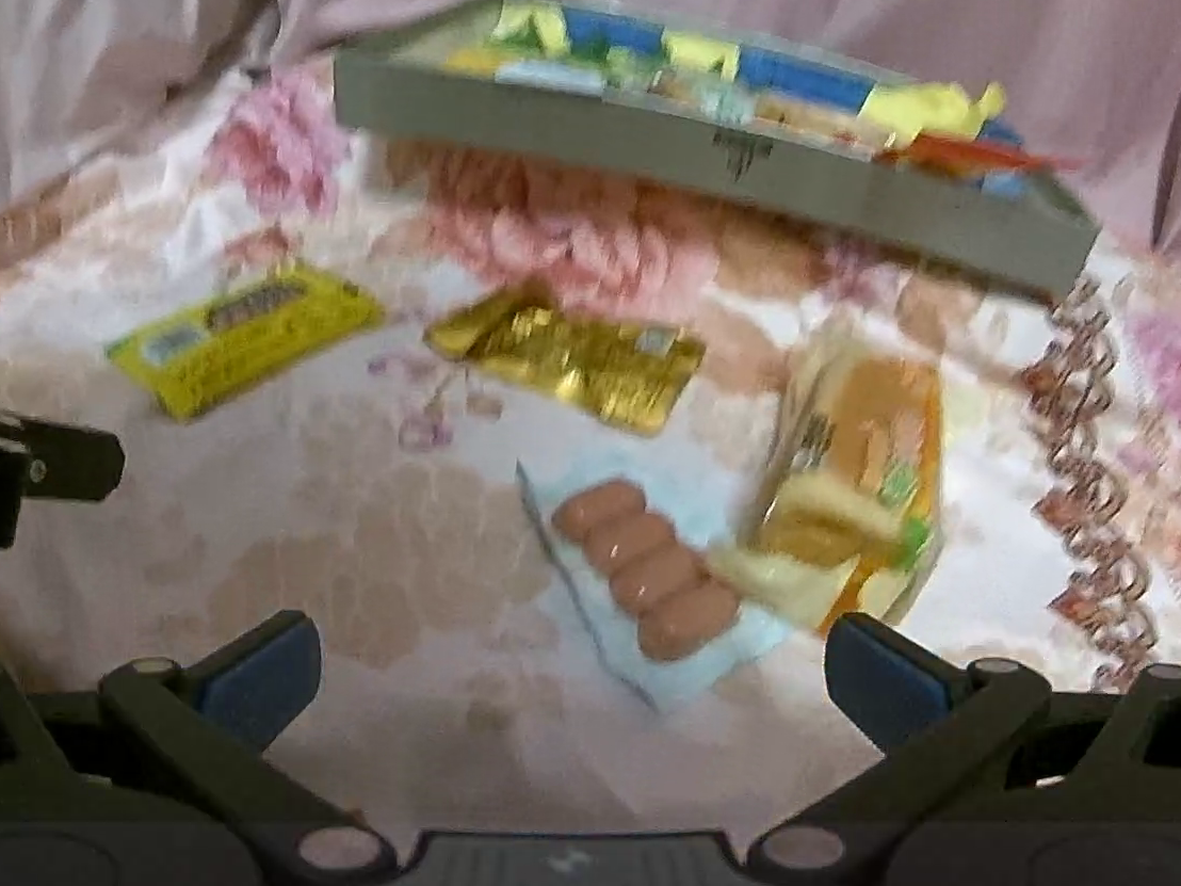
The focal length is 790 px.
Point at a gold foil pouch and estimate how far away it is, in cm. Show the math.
Position in the image: (628, 373)
Opposite edges: (446, 316), (682, 389)
Apparent size = sqrt((682 - 446)**2 + (389 - 316)**2) = 247 px
Actual size ~ 10.3 cm
Depth = focal length * actual size / apparent size = 790 * 10.3 / 247 = 32.9 cm
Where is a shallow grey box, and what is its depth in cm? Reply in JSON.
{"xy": [1036, 238], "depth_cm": 28.9}
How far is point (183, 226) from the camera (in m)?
0.36
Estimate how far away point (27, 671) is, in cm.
16.7
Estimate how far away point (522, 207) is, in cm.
37.5
